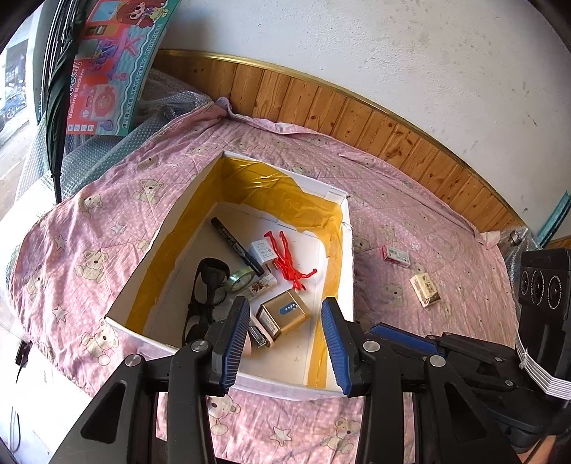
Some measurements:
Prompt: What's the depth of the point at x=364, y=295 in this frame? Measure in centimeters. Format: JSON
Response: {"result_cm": 38.9}

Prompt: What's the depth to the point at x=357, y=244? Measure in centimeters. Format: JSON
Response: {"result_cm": 47.6}

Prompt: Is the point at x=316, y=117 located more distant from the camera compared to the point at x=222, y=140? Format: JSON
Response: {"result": true}

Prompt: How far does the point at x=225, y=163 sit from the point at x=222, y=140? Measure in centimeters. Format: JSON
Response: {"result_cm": 25.7}

